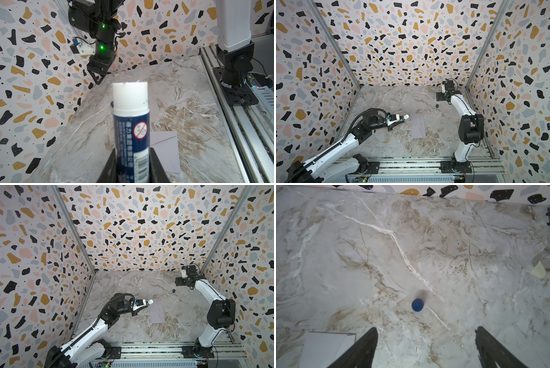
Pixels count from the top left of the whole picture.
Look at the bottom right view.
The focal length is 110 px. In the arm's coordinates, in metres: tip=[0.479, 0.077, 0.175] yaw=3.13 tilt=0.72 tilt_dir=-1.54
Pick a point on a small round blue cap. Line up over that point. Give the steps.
Small round blue cap: at (417, 304)
Going straight down, the gripper lands at: (428, 313)
Gap right in the image ≈ -0.022 m
Gap up in the image ≈ 0.018 m
Image right, in the arm's axes = (cos(yaw), sin(yaw)) = (cos(3.13), sin(3.13)) = (-1.000, 0.012)
Image up, in the arm's axes = (-sin(yaw), cos(yaw)) = (-0.012, -1.000)
Move = gap right * image right + gap up * image up = -0.022 * (-1.000, 0.012) + 0.018 * (-0.012, -1.000) = (0.022, -0.018) m
Target = tip + move = (0.479, 0.077) + (0.022, -0.018) = (0.501, 0.059) m
Distance to move = sqrt(0.022^2 + (-0.018)^2) = 0.028 m
Lined up to begin with (within 0.02 m)? 0.028 >= 0.02, so no
